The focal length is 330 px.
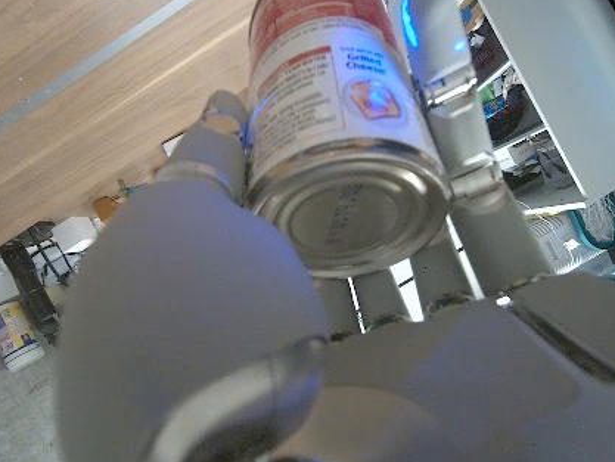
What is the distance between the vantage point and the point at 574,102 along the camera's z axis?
1.35 meters

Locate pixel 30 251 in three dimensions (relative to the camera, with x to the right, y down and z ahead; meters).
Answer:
(-0.672, 0.047, 0.779)

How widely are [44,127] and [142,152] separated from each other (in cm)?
21.2

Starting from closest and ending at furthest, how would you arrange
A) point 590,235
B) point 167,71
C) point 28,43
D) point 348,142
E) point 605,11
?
point 348,142
point 28,43
point 167,71
point 605,11
point 590,235

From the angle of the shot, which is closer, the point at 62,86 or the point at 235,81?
the point at 62,86

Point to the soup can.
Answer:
(331,105)

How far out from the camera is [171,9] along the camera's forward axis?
0.42 meters

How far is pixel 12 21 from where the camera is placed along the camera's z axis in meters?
0.33

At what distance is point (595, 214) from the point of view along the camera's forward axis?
1.63m

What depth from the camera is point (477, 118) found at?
0.350 feet

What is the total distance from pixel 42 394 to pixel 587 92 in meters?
2.40

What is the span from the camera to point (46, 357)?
4.271ft

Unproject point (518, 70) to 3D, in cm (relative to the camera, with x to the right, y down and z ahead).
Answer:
(87.7, -61.4, 139.1)

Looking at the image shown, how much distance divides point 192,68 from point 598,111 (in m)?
1.59

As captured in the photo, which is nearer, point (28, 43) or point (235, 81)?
point (28, 43)

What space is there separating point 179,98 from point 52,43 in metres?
0.23

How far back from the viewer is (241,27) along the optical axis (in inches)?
20.47

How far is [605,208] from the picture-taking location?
5.383 ft
